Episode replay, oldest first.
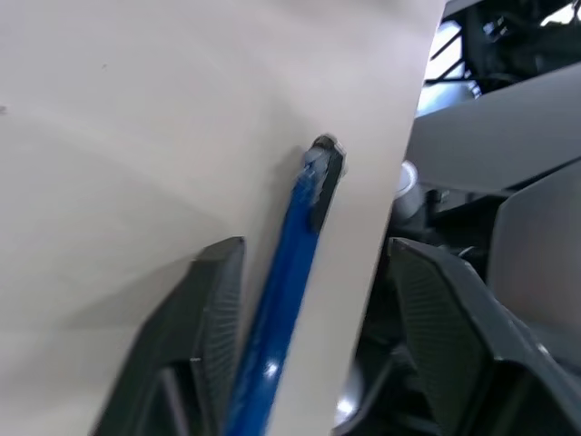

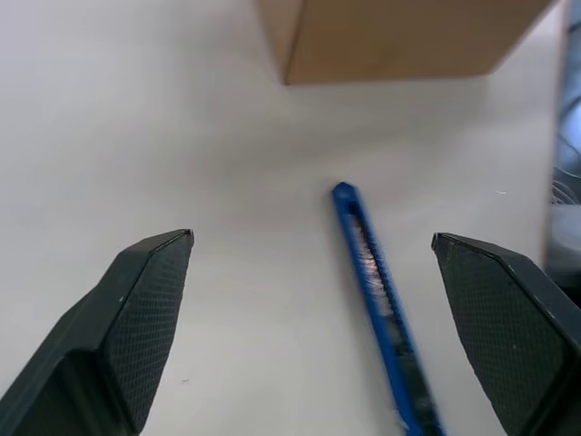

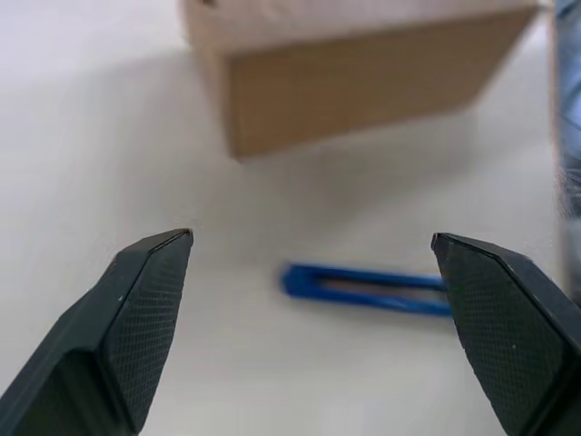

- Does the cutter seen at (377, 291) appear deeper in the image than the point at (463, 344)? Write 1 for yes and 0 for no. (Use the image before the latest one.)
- 1
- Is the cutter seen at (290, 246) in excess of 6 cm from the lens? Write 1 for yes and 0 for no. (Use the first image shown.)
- 1
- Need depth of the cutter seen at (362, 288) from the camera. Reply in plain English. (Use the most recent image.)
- Roughly 14.2 cm.
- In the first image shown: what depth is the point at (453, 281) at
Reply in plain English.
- Roughly 7.2 cm.
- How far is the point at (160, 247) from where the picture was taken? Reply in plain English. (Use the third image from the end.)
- I'd estimate 9.1 cm.
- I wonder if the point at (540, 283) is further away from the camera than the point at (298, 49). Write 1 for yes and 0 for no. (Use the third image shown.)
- 0
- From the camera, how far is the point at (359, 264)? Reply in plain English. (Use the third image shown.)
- Approximately 14.7 cm.
